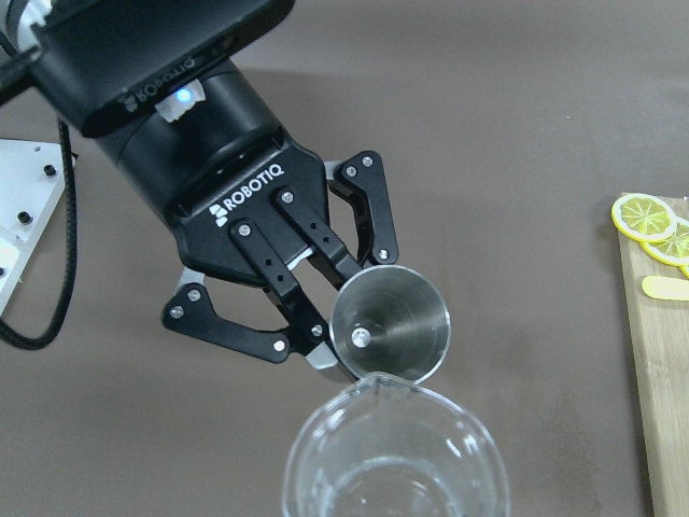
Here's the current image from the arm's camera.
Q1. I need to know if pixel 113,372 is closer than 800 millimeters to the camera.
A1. Yes

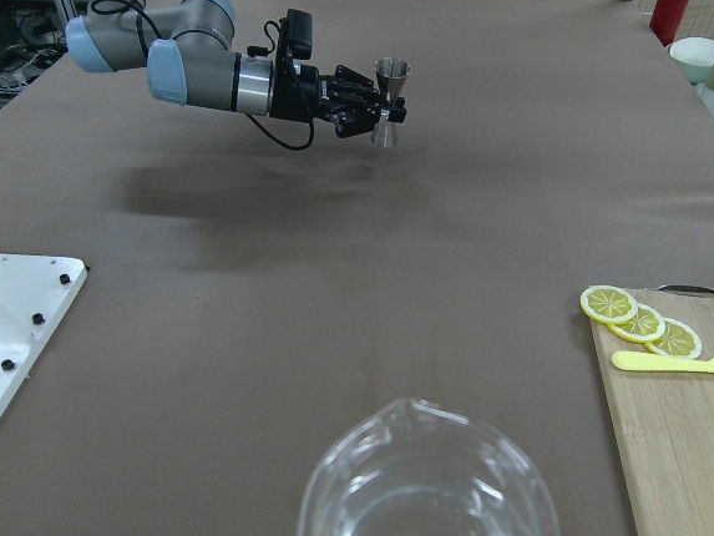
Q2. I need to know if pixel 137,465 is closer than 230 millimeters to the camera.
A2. No

